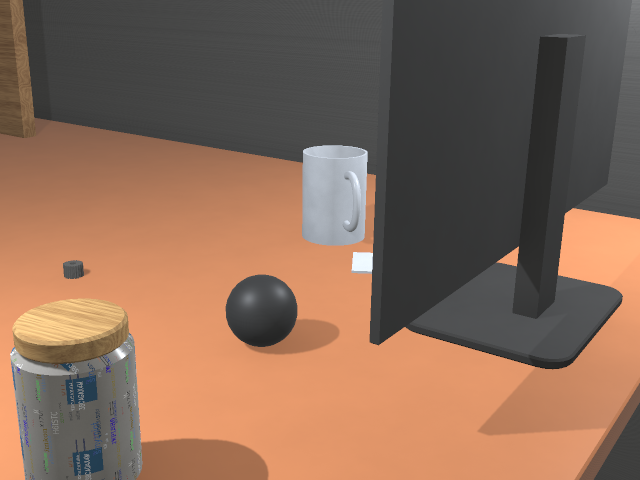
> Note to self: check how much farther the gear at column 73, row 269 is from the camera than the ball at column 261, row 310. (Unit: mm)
191
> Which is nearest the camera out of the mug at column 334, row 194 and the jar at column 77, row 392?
jar
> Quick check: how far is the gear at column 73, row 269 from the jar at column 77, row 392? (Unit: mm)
435
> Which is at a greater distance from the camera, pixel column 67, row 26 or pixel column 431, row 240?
pixel column 67, row 26
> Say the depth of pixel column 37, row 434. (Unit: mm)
478
